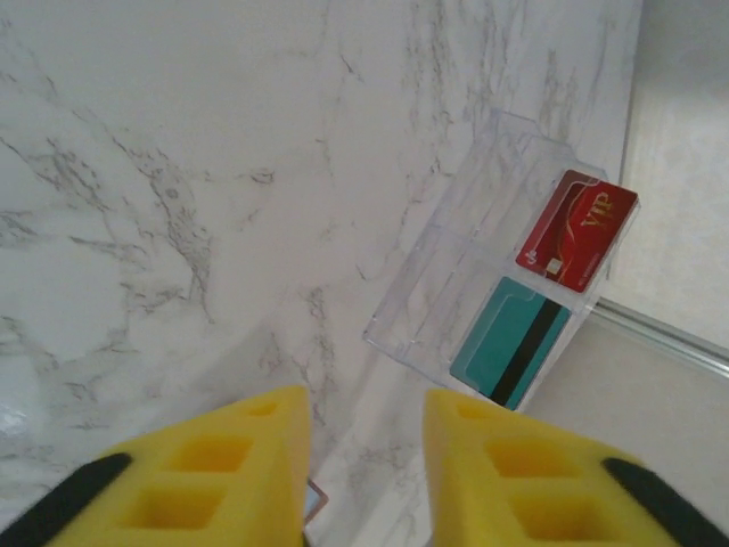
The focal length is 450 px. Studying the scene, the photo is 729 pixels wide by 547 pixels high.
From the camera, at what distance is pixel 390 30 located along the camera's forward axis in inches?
9.16

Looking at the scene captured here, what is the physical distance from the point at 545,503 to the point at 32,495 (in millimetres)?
230

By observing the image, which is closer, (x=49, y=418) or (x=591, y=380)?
(x=49, y=418)

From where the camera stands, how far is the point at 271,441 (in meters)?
0.07

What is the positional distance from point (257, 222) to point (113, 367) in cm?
9.4

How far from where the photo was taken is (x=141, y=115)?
0.549 feet

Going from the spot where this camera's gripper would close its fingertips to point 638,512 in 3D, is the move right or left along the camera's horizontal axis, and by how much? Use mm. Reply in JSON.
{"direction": "right", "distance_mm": 32}

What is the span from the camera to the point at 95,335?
188mm

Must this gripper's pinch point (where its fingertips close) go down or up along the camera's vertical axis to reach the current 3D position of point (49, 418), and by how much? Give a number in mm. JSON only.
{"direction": "down", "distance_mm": 33}

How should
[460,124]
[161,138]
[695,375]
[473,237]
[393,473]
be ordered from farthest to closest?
[695,375] → [393,473] → [473,237] → [460,124] → [161,138]

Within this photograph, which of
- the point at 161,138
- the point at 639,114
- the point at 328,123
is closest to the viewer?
the point at 161,138

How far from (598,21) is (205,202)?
15.11 inches

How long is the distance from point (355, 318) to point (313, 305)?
0.148ft

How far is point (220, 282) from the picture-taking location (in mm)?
222

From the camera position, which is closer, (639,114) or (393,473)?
(393,473)

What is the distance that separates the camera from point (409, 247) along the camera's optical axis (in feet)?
1.06

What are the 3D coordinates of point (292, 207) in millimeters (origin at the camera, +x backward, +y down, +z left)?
(-235, -33, 37)

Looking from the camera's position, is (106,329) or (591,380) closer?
(106,329)

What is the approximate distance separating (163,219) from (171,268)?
0.02 metres

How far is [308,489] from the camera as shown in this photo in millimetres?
350

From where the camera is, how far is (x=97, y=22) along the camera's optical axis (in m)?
0.15

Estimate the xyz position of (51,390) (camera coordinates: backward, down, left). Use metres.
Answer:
(-0.184, 0.050, 0.130)

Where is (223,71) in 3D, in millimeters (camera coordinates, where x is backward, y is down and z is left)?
(-182, -82, 57)

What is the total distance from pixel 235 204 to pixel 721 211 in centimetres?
62.5

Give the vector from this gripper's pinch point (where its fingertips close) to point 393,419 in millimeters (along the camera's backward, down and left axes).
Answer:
(-322, 109, -28)

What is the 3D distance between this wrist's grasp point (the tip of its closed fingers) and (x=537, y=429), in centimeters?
3.6

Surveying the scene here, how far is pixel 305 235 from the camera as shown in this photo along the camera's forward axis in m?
0.25
